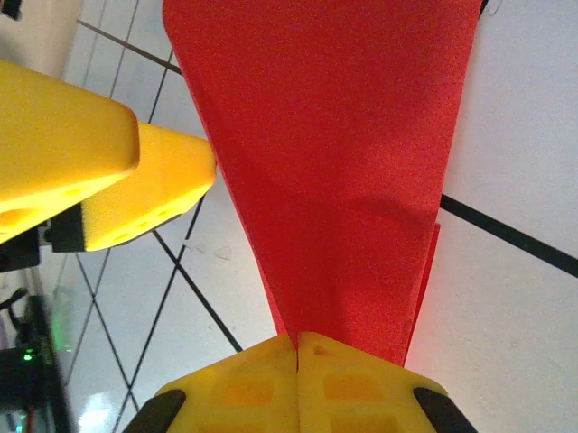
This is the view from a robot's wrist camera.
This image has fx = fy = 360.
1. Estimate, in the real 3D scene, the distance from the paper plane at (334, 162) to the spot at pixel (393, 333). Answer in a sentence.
The spot at pixel (393, 333) lies at a distance from the paper plane at (334, 162) of about 5.5 cm.
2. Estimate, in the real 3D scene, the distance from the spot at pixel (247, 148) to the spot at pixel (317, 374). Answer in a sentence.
The spot at pixel (317, 374) lies at a distance from the spot at pixel (247, 148) of about 7.5 cm.
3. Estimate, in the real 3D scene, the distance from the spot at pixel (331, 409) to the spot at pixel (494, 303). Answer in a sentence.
The spot at pixel (494, 303) lies at a distance from the spot at pixel (331, 409) of about 6.1 cm.
